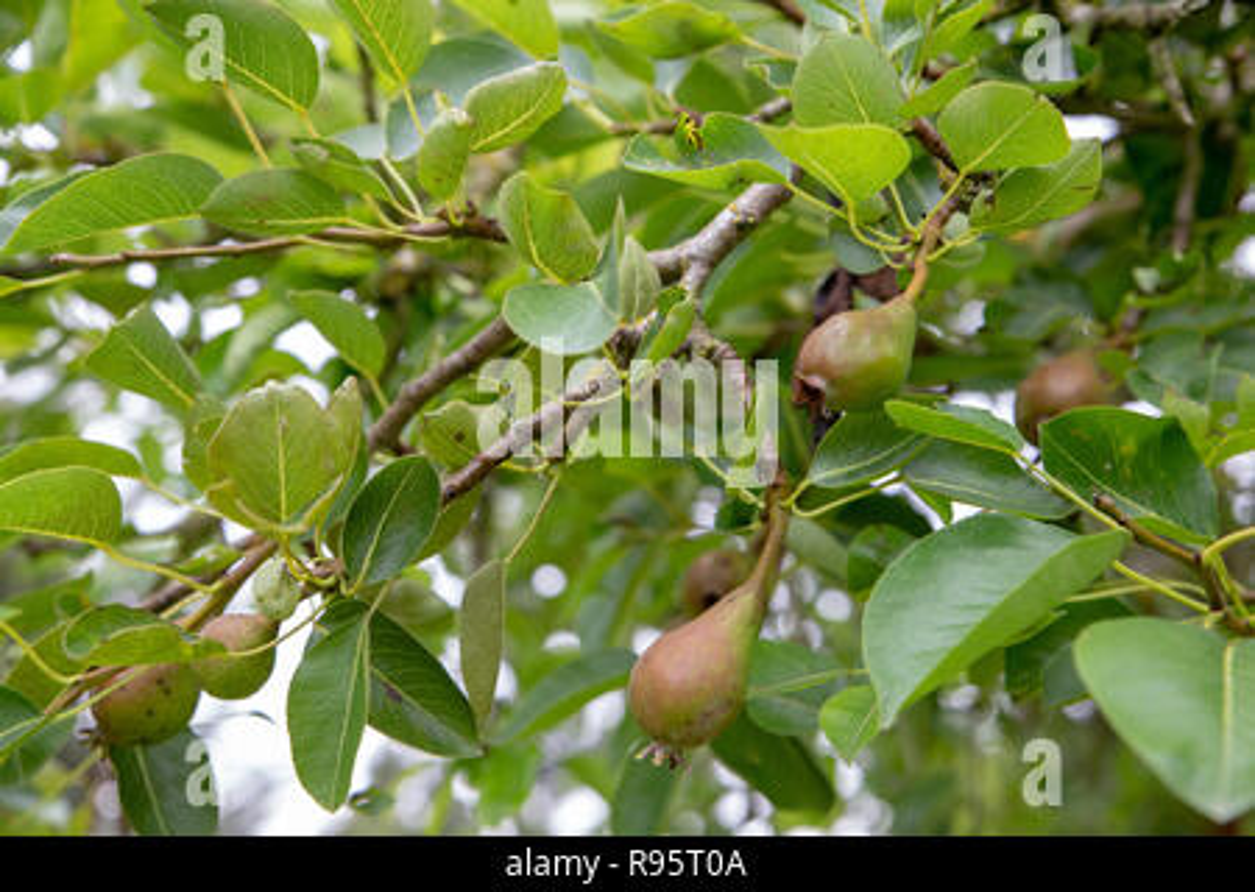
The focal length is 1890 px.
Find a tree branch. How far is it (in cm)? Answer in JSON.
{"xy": [299, 241], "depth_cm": 52.7}
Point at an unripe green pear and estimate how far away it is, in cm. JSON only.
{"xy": [704, 662], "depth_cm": 45.2}
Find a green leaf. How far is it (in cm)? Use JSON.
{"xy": [971, 597], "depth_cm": 40.1}
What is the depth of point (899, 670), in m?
0.395
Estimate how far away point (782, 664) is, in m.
0.526
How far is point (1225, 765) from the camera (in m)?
0.355
